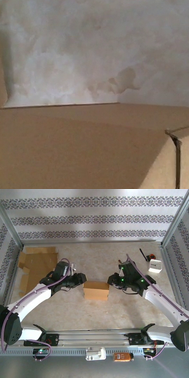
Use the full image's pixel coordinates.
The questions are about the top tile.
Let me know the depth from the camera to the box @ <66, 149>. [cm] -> 14.6 cm.
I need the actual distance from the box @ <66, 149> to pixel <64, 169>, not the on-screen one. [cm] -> I'd say 1.4 cm.
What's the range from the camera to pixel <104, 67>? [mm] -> Estimated at 340 mm.
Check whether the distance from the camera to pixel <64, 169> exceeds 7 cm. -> Yes
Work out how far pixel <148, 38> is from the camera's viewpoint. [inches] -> Maybe 11.6 in.
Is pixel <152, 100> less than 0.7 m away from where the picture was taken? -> Yes
